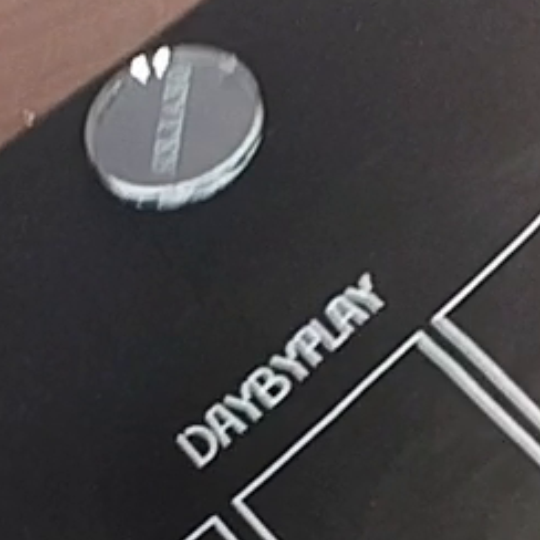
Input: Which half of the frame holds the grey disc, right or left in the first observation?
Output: Left
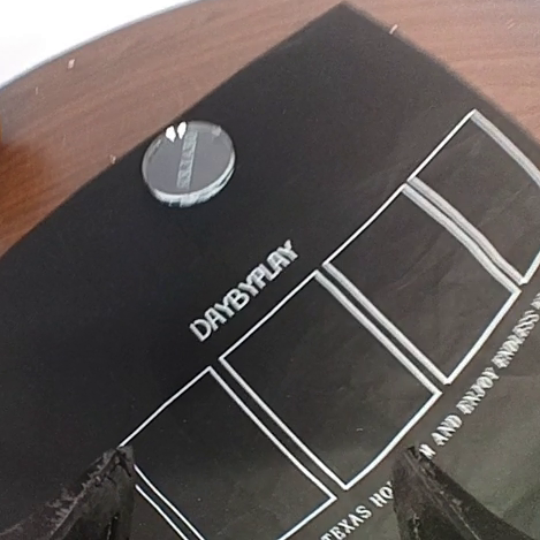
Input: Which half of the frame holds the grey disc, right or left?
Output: Left
